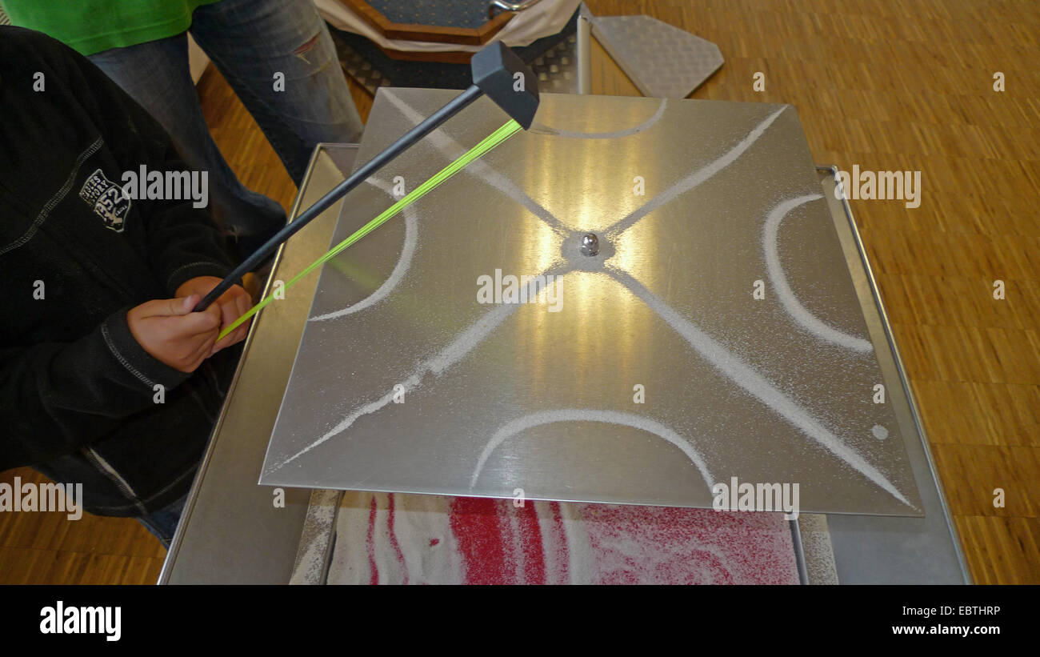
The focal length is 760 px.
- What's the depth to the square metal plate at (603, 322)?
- 68.6 cm
